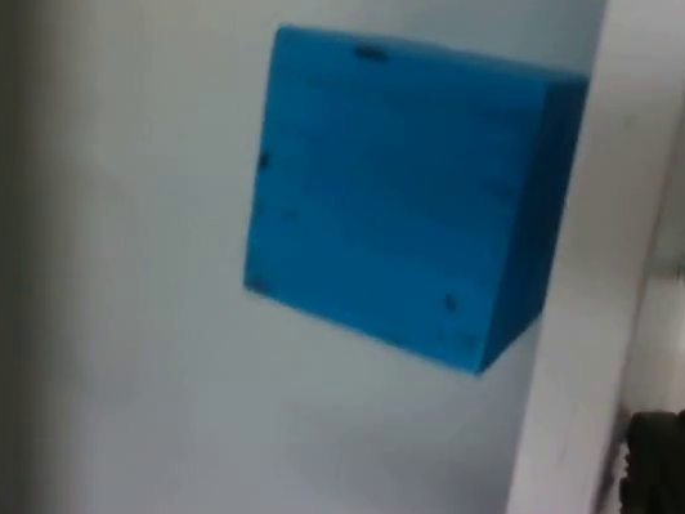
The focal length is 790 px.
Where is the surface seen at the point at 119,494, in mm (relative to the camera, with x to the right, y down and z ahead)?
(-75, 80, 271)

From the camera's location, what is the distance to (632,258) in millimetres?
108

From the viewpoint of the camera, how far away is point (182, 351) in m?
0.250

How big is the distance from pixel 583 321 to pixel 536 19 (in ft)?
0.290

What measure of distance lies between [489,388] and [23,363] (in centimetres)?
17.6

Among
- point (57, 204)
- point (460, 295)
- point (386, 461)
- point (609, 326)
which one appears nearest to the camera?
point (609, 326)

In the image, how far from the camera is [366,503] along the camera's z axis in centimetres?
22.4

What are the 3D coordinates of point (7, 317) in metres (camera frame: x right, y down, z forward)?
(-0.120, 0.022, 0.289)

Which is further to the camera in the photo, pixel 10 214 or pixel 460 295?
pixel 10 214

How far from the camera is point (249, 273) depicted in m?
0.157

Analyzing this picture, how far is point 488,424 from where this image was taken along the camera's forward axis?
19.8 centimetres

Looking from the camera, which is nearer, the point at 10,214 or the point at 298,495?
the point at 298,495

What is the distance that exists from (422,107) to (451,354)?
4.4cm

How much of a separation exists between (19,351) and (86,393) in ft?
0.118

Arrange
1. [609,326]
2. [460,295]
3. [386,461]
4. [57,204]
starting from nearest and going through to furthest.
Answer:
[609,326]
[460,295]
[386,461]
[57,204]

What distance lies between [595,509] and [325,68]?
0.282 feet

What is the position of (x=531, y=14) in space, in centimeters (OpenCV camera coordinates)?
(4.2, -5.4, 17.6)

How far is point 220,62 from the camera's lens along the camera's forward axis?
22.4cm

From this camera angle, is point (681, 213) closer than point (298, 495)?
Yes

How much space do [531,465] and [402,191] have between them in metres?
0.051

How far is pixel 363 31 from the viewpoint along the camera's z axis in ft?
0.673

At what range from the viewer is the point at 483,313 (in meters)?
0.135

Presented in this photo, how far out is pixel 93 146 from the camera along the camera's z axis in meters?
0.246
